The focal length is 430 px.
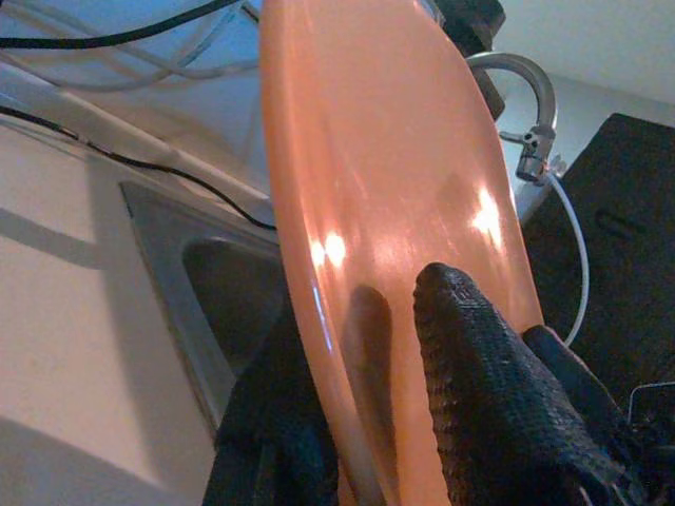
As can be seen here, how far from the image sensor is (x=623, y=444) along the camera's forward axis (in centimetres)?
20.2

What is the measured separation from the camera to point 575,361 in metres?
0.21

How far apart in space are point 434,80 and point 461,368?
136 millimetres

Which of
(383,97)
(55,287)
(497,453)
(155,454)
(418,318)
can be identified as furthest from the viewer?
(55,287)

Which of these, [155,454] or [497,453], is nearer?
[497,453]

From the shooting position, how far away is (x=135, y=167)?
1.445 feet

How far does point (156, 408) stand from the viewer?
19.1cm

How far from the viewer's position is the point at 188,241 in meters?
0.38

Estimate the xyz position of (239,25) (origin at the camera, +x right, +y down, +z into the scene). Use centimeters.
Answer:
(-9.6, -23.6, 41.8)

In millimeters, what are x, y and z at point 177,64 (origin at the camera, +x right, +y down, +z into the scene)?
(-156, -194, 412)

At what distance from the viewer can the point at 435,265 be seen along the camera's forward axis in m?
0.10

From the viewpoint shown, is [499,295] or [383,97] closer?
[383,97]

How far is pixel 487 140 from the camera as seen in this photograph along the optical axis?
21.4 cm

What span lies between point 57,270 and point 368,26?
0.672ft

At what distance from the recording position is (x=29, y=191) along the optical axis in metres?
0.28

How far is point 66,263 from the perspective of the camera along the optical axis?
24.0 cm

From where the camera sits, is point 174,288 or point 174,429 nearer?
point 174,429

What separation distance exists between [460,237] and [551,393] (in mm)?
113

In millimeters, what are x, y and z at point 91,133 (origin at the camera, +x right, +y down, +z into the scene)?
(-235, -124, 404)

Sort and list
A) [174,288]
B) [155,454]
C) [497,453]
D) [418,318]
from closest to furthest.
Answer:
[497,453] → [418,318] → [155,454] → [174,288]

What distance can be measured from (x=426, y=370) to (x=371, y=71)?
0.09 metres

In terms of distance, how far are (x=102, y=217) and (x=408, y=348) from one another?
0.28m

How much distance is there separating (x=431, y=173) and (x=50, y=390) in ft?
0.55
